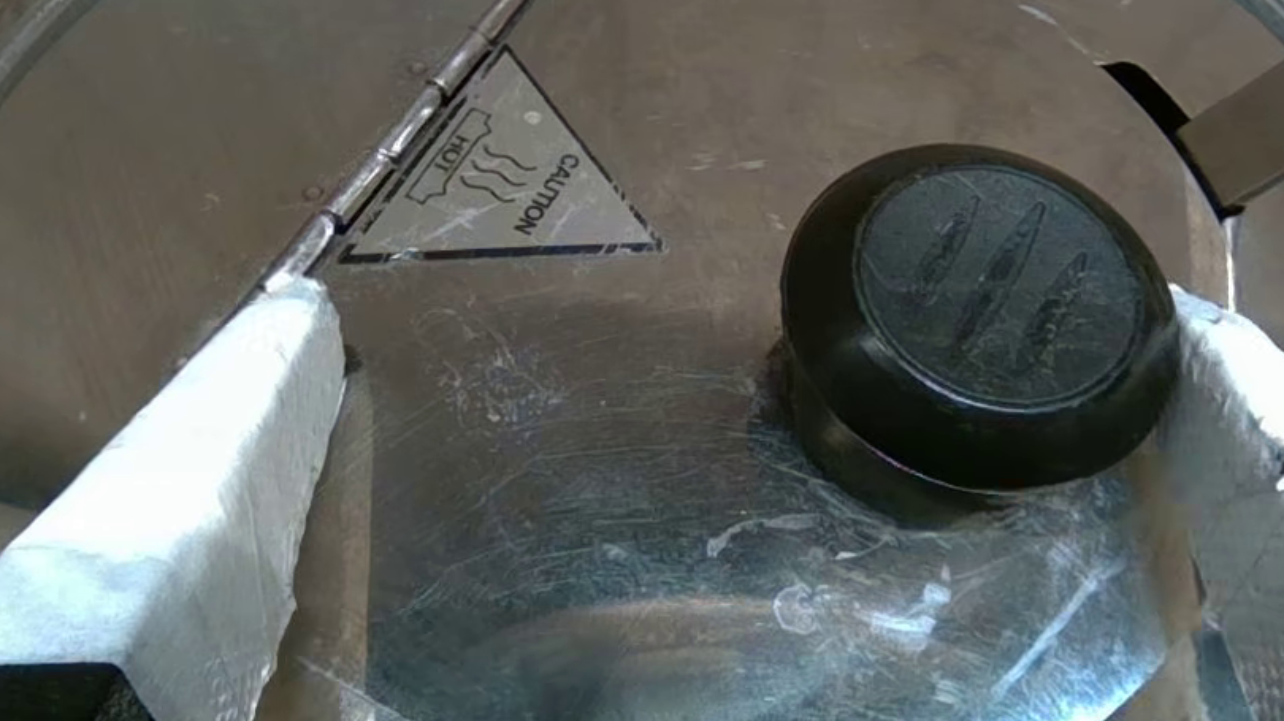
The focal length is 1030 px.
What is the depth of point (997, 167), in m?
0.115
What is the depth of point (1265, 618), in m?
0.074
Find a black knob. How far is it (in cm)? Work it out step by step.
Location: (978, 298)
Edges: (790, 355), (1167, 289)
Apparent size = √((1167 - 790)² + (355 - 289)²) = 383 px
Real size ≈ 4.0 cm
Distance from the camera = focal length × real size / apparent size = 1030 × 4.0 / 383 = 10.8 cm
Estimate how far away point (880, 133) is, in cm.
14.4
